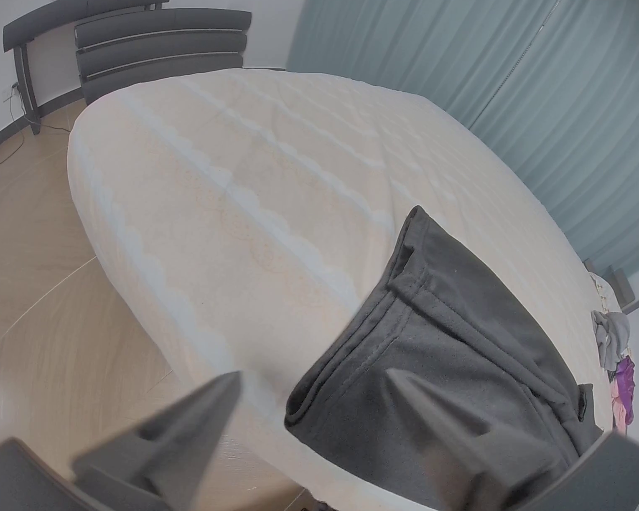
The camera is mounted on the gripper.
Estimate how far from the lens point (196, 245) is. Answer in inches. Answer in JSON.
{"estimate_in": 4.5}

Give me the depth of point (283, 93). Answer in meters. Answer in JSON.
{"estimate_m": 0.285}

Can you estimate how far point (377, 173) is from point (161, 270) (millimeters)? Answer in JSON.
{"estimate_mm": 217}

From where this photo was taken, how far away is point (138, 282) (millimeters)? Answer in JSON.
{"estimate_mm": 99}

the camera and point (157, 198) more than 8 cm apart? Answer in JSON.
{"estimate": true}

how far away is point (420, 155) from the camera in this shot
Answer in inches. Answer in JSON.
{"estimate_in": 12.6}

